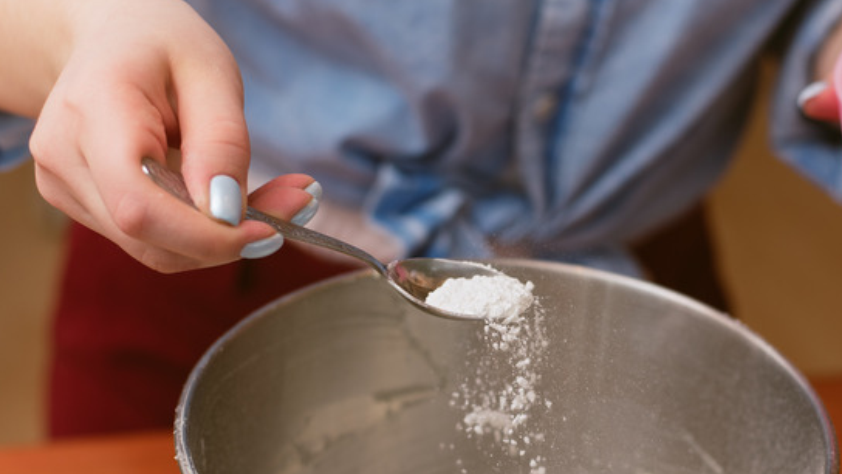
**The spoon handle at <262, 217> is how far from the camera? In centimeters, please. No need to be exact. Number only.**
52

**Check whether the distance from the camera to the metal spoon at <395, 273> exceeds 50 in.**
Nope

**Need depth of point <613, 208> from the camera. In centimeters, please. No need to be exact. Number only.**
83

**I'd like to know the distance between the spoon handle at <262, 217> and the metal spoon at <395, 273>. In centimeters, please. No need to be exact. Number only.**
6

